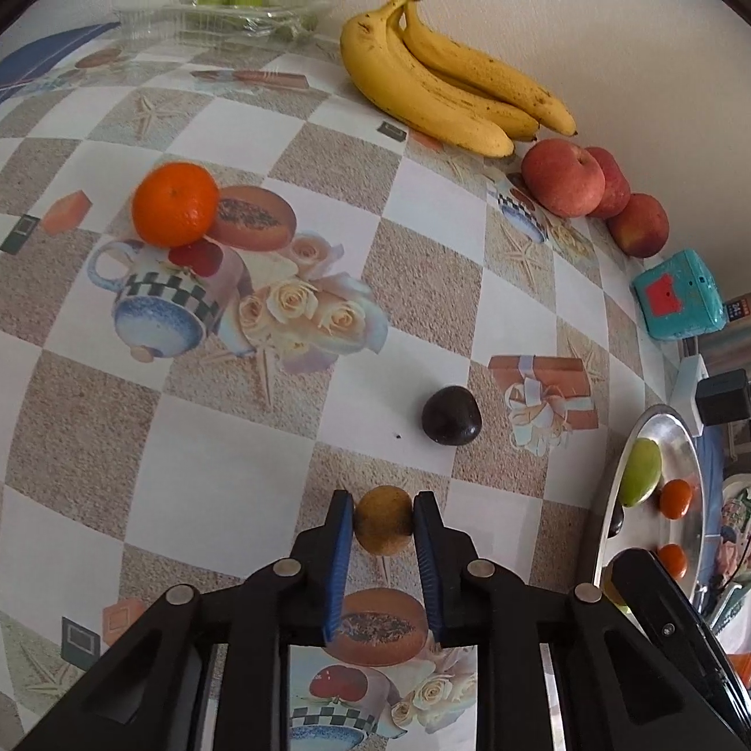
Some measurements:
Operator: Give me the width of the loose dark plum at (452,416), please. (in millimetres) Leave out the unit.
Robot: 27
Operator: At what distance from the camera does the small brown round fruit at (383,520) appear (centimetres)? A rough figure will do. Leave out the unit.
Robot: 12
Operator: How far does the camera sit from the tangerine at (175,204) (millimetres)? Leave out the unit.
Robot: 104
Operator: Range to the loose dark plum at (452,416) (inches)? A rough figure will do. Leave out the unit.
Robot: 6
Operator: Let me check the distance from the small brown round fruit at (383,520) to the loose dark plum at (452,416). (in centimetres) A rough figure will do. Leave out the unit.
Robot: 5
